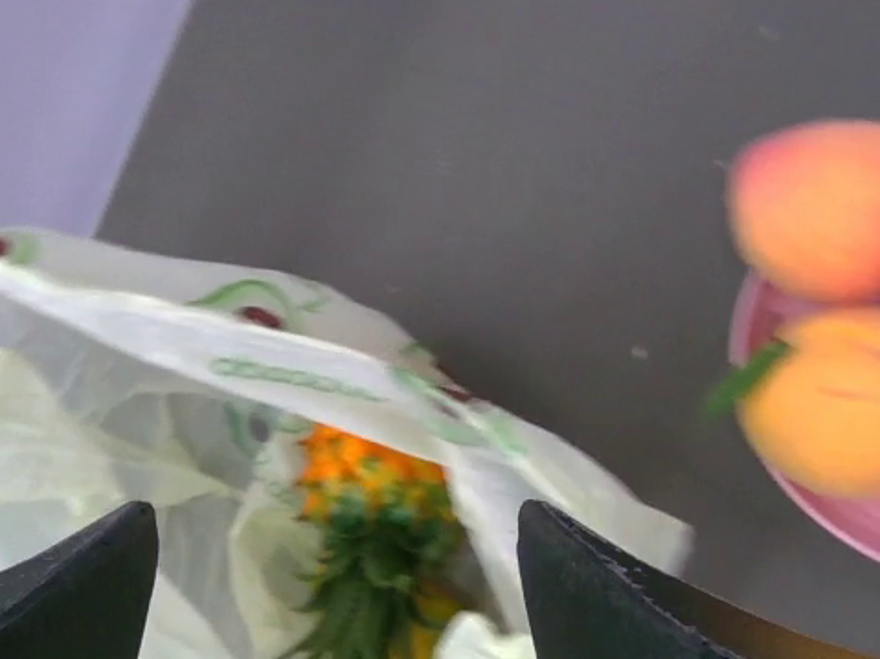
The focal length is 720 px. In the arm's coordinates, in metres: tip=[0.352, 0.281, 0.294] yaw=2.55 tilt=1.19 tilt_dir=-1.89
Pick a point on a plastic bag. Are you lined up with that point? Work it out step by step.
Plastic bag: at (63, 377)
Spot straight below the gripper: (634, 563)
Error right in the picture ≈ -0.219 m
Error up in the picture ≈ 0.086 m
Picture right, in the arm's axes = (cos(yaw), sin(yaw)) = (cos(2.55), sin(2.55)) = (-0.830, 0.558)
Picture up, in the arm's axes = (-sin(yaw), cos(yaw)) = (-0.558, -0.830)
Move = error right · picture right + error up · picture up = -0.219 · (-0.830, 0.558) + 0.086 · (-0.558, -0.830) = (0.134, -0.194) m
New position = tip + move = (0.352, 0.281) + (0.134, -0.194) = (0.486, 0.087) m
Length of the move = √(0.134² + (-0.194)²) = 0.236 m
Lined up (within 0.02 m)? 0.236 ≥ 0.02, so no
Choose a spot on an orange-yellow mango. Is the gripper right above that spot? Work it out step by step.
Orange-yellow mango: at (834, 201)
Spot straight below the gripper: (634, 563)
Error right in the picture ≈ 0.105 m
Error up in the picture ≈ 0.126 m
Picture right, in the arm's axes = (cos(yaw), sin(yaw)) = (cos(2.55), sin(2.55)) = (-0.830, 0.558)
Picture up, in the arm's axes = (-sin(yaw), cos(yaw)) = (-0.558, -0.830)
Move = error right · picture right + error up · picture up = 0.105 · (-0.830, 0.558) + 0.126 · (-0.558, -0.830) = (-0.157, -0.046) m
New position = tip + move = (0.352, 0.281) + (-0.157, -0.046) = (0.195, 0.235) m
Length of the move = √((-0.157)² + (-0.046)²) = 0.164 m
Lined up (within 0.02 m)? 0.164 ≥ 0.02, so no
